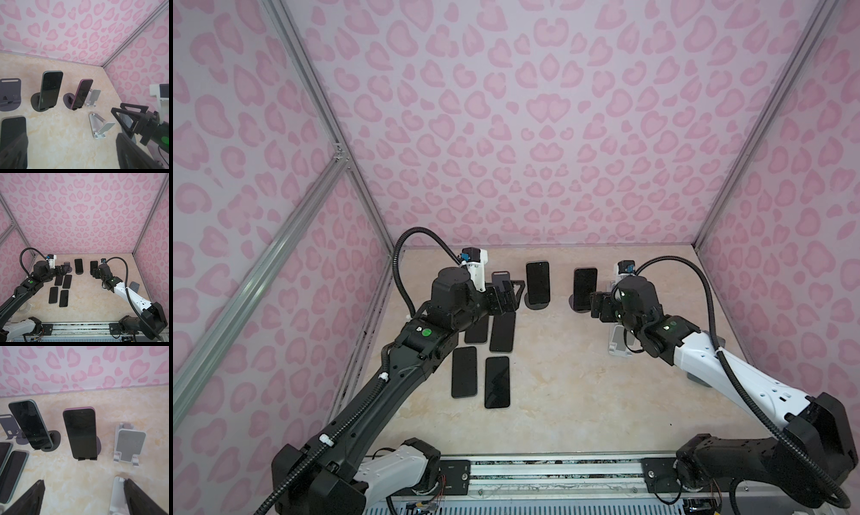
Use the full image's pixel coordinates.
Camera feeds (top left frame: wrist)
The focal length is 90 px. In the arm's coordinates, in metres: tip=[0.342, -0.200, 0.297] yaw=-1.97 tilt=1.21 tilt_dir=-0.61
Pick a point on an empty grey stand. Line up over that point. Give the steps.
Empty grey stand: at (8, 90)
Spot straight below the gripper: (24, 159)
Gap right in the picture ~ -0.103 m
Gap up in the picture ~ 0.152 m
Picture right, in the arm's axes = (cos(yaw), sin(yaw)) = (cos(-1.97), sin(-1.97)) = (-0.389, -0.921)
Picture up, in the arm's axes = (-sin(yaw), cos(yaw)) = (0.921, -0.389)
Move = gap right * picture right + gap up * picture up = -0.103 * (-0.389, -0.921) + 0.152 * (0.921, -0.389) = (0.180, 0.036) m
Goal = tip + move = (0.342, -0.200) + (0.180, 0.036) = (0.522, -0.164) m
Length of the move = sqrt(0.180**2 + 0.036**2) = 0.184 m
Lined up before the move (within 0.02 m)? 0.184 >= 0.02, so no
